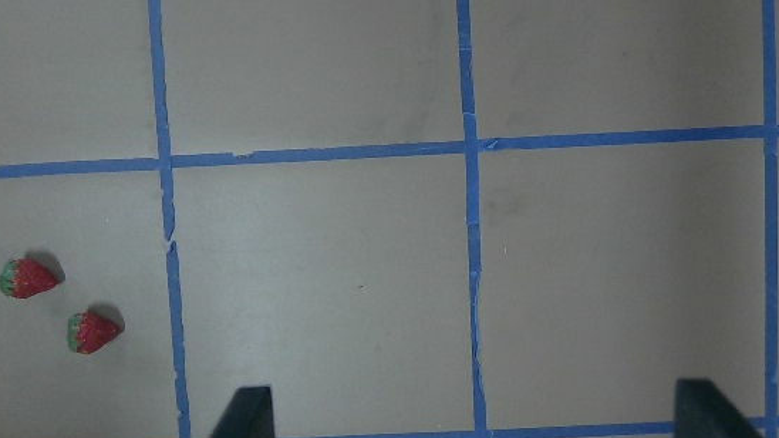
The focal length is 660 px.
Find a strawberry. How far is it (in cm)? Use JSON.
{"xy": [24, 279], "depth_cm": 51.0}
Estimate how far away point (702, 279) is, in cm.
53.3
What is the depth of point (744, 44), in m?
0.518
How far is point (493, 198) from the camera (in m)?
0.529
